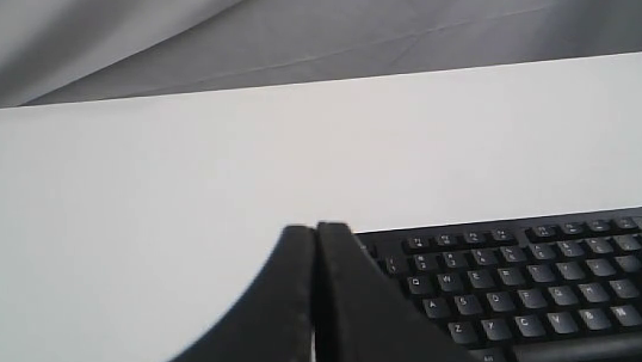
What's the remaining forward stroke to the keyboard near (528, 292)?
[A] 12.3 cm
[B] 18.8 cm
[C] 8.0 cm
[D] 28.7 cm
B
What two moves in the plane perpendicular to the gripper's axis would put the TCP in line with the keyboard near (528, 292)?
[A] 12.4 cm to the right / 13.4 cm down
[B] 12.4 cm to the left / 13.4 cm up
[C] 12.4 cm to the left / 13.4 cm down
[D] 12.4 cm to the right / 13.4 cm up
A
